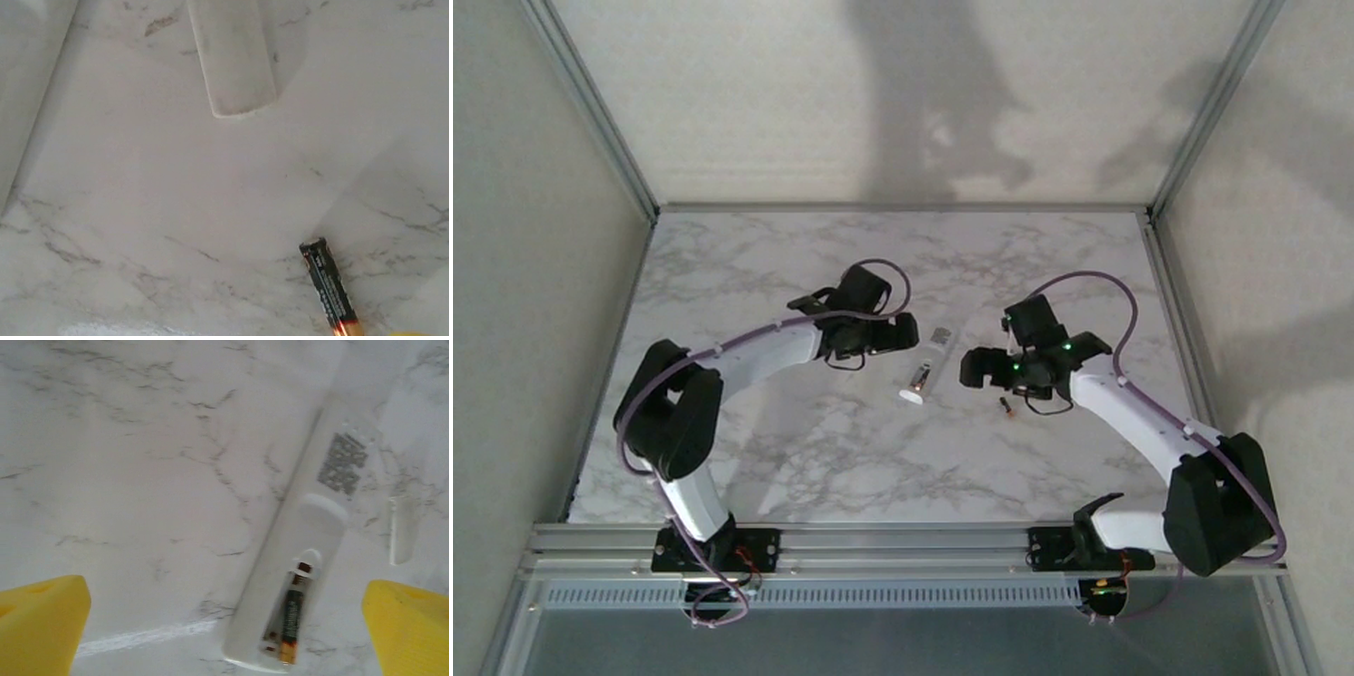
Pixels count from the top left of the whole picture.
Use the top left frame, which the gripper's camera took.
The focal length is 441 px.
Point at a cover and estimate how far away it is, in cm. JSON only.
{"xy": [230, 35], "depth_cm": 16.3}
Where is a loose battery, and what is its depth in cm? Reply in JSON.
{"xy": [333, 295], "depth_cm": 15.9}
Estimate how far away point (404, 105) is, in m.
0.153
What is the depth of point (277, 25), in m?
0.164
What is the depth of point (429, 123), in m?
0.151
